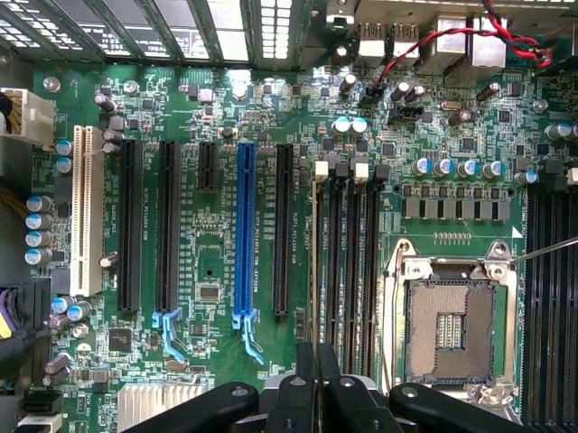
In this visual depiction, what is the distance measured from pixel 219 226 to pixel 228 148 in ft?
0.144

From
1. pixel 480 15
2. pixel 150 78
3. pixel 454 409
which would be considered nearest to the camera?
pixel 454 409

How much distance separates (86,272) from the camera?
18.0cm

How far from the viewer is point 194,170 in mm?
196

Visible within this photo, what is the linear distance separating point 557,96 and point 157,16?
22.1 cm

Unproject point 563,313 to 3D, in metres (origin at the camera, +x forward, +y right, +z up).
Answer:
(0.205, 0.160, -0.054)

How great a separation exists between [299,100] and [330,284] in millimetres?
105

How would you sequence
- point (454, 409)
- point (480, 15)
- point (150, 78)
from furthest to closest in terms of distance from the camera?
point (150, 78) → point (480, 15) → point (454, 409)

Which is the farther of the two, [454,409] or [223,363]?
[223,363]

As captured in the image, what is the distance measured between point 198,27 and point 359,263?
0.143m

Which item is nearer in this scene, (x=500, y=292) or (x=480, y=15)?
(x=480, y=15)

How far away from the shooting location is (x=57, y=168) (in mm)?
186

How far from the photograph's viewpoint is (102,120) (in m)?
0.193

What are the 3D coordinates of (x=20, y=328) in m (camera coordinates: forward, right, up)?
(0.152, -0.116, -0.047)

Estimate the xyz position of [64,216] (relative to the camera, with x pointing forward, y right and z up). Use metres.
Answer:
(0.192, -0.122, 0.002)

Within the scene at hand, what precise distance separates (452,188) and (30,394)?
0.259m

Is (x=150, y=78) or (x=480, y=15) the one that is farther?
(x=150, y=78)

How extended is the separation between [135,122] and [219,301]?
10.9 cm

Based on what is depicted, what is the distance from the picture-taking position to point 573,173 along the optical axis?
186 millimetres

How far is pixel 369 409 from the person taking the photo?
0.087 metres

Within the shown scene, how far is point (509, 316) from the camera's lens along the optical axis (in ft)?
0.670

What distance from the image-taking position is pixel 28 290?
0.586 feet

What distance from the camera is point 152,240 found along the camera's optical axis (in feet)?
0.641
